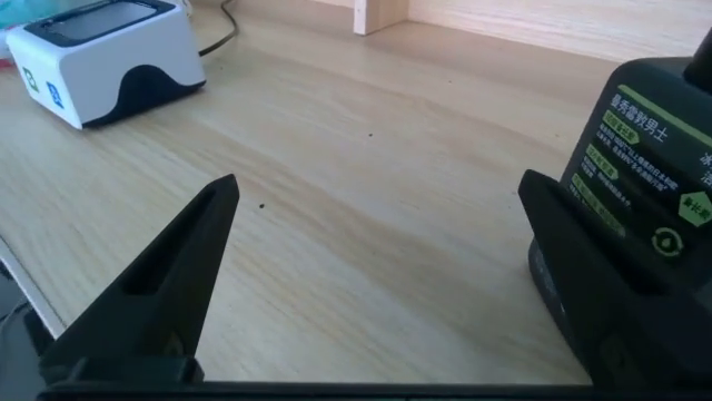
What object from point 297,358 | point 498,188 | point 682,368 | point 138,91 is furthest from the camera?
point 138,91

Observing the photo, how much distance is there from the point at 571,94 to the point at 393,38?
0.224 meters

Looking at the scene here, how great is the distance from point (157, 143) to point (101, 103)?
0.054 m

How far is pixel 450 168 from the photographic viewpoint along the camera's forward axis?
245 mm

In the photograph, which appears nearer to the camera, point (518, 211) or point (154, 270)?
point (154, 270)

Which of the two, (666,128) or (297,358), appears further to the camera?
(297,358)

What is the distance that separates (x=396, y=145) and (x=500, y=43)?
278mm

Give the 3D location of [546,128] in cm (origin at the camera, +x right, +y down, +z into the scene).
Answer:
(15.4, -6.0, 28.6)

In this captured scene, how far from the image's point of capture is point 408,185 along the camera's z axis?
0.231m

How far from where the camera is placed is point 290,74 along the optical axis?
1.192 ft

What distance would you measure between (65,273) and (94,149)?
0.389 ft

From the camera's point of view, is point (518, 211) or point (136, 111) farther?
point (136, 111)

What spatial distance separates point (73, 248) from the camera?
194 millimetres

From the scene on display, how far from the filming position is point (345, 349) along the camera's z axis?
15.3cm

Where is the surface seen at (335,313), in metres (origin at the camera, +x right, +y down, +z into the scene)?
(-0.009, 0.050, 0.165)

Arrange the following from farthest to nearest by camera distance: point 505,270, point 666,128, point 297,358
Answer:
point 505,270, point 297,358, point 666,128

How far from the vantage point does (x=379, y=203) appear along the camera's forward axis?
8.59 inches

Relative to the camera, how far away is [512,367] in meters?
0.147

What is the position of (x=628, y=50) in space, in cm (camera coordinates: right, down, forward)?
(29.9, -16.8, 38.8)

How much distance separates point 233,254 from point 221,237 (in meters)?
0.089

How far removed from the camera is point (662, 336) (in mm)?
65

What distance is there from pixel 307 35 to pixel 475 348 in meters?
0.432

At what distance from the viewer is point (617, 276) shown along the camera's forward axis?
8.0cm
